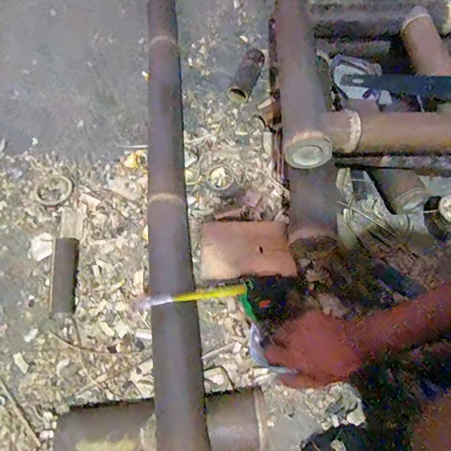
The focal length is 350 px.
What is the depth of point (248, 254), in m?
0.634
